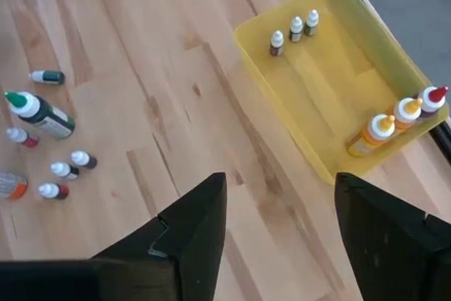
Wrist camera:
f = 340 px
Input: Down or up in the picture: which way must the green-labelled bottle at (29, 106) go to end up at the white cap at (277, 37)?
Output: up
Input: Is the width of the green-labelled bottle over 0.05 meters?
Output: No
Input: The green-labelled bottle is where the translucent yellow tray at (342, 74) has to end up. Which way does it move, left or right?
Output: left
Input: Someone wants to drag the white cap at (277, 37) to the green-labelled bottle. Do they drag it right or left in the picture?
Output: left
